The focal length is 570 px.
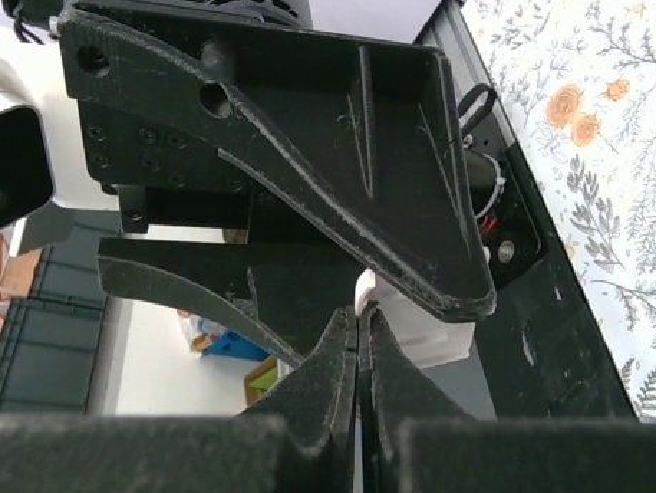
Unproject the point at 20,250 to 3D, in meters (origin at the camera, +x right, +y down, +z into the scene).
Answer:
(-0.491, 0.007, 0.933)

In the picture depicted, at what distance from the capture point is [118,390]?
7.490 ft

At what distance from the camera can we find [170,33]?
0.146 metres

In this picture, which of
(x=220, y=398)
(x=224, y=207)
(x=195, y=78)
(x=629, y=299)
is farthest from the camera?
(x=220, y=398)

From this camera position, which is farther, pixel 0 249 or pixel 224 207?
pixel 0 249

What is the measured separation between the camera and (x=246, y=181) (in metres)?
0.189

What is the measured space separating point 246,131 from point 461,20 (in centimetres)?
61.7

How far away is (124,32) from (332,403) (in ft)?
0.341

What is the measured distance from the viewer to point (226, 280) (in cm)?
19.0

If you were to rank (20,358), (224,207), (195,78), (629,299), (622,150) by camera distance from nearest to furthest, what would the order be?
(195,78) → (224,207) → (629,299) → (622,150) → (20,358)

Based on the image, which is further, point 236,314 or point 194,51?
point 236,314

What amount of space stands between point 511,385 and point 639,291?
138mm

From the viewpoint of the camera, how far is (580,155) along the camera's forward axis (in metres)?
0.449

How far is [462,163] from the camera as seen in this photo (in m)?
0.143

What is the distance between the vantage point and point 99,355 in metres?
2.331

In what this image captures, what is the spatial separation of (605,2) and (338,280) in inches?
16.51

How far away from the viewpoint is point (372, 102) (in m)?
0.146

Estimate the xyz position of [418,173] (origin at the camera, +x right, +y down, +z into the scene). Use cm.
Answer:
(2.3, -1.9, 14.2)

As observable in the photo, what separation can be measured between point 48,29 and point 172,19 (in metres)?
0.110

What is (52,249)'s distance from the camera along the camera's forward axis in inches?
98.24

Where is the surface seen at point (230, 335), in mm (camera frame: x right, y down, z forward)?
(-409, 376, 2417)

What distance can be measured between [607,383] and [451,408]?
0.353 metres
